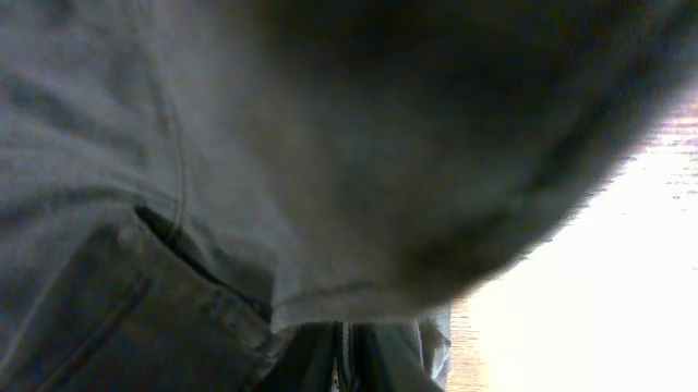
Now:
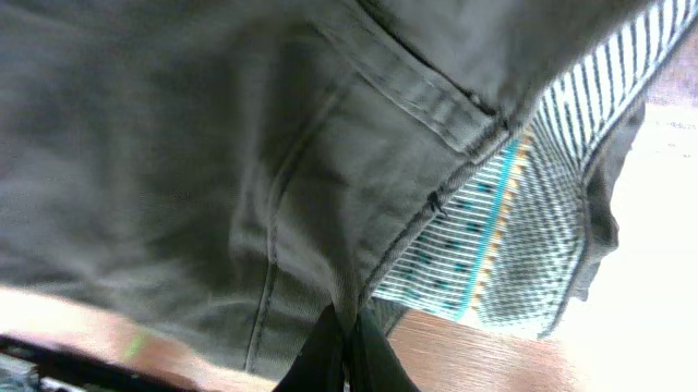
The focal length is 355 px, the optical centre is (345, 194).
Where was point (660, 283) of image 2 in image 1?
[519, 351]
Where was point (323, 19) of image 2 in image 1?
[144, 172]
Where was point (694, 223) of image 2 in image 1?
[526, 303]
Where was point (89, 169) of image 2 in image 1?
out of view
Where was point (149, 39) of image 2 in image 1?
out of view
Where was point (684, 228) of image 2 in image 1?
[520, 307]
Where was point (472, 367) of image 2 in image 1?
out of view
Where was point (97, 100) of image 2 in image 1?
out of view
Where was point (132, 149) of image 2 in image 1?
out of view
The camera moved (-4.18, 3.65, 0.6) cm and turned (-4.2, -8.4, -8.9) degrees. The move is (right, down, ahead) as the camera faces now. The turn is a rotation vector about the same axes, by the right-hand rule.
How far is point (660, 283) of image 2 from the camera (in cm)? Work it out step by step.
Match in image 1: (519, 351)
Lens distortion: small
Corrected for the turn = (519, 351) rotated by (4.2, 8.4, 8.9) degrees = (555, 362)
Parallax in x = 555 − 660 = -105 px
Pixels from centre = 555 − 345 = 210 px
Depth = (focal length × move right − pixels from centre × move ahead) ÷ parallax = (355 × (-4.18) − 210 × 0.6) ÷ (-105) = (-1483.9 − 126) ÷ (-105) = -1609.9 ÷ (-105) = 15.3 cm
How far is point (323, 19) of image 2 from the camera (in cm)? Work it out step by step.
Match in image 1: (144, 172)
Lens distortion: small
Corrected for the turn = (144, 172) rotated by (4.2, 8.4, 8.9) degrees = (213, 123)
Parallax in x = 213 − 323 = -110 px
Pixels from centre = 213 − 345 = -132 px
Depth = (focal length × move right − pixels from centre × move ahead) ÷ parallax = (355 × (-4.18) − (-132) × 0.6) ÷ (-110) = (-1483.9 − (-79.2)) ÷ (-110) = -1404.7 ÷ (-110) = 12.8 cm
